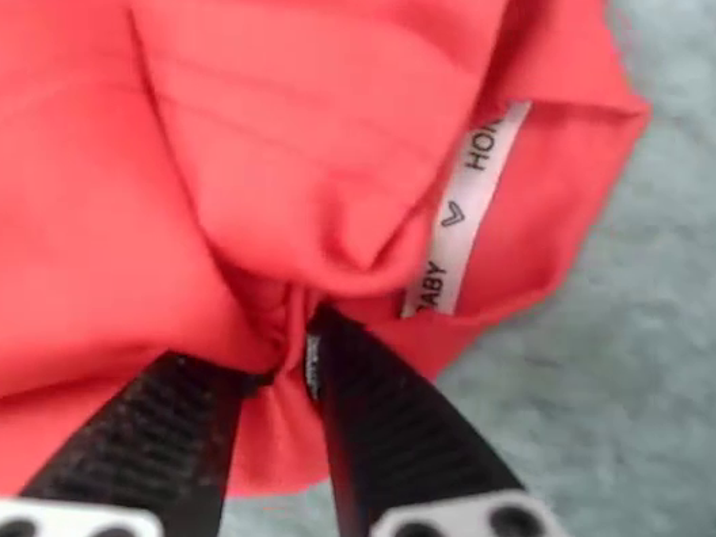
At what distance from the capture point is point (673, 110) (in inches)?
4.39

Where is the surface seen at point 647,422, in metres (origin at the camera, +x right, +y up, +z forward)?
(0.061, -0.032, 0.136)

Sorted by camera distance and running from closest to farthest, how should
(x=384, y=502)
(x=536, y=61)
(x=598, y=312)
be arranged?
(x=384, y=502)
(x=536, y=61)
(x=598, y=312)

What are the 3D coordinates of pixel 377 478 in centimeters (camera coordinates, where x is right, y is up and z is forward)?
(0.3, -2.9, 8.7)

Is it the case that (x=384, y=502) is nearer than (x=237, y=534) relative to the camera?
Yes

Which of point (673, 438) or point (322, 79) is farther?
point (673, 438)

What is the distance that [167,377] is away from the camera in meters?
0.105

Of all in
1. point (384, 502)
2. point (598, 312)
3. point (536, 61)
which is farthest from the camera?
point (598, 312)

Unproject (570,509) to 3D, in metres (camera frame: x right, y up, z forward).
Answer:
(0.047, -0.053, 0.143)

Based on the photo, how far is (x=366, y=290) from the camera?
112mm

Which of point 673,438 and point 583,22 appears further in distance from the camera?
point 673,438

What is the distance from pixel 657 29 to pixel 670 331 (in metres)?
0.058

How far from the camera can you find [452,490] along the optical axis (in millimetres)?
84

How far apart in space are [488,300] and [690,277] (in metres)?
0.040

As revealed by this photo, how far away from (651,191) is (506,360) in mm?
42

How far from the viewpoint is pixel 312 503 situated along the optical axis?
141 mm

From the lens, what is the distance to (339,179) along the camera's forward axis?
10.7 centimetres

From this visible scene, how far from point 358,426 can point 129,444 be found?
0.034 metres

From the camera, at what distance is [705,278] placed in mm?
124

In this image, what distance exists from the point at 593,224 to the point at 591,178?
13 millimetres

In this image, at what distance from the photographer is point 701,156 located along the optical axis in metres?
0.115

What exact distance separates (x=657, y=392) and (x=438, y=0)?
0.297 ft

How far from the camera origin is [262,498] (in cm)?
14.0
